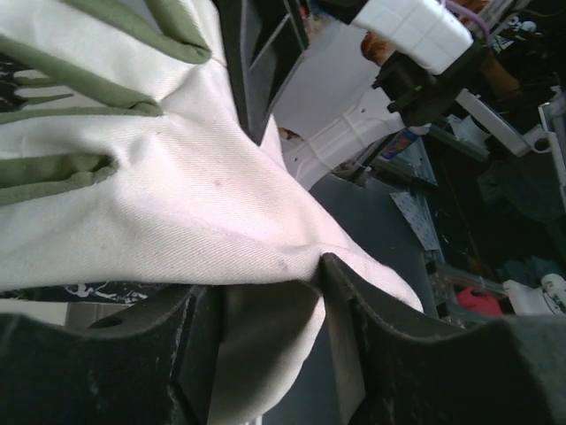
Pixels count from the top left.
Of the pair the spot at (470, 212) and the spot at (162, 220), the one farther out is the spot at (470, 212).
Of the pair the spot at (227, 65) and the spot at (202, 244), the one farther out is the spot at (227, 65).
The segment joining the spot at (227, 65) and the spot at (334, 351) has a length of 129 millimeters.
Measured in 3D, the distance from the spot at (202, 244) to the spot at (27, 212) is 57 millimeters.
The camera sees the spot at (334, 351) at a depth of 118 millimeters.
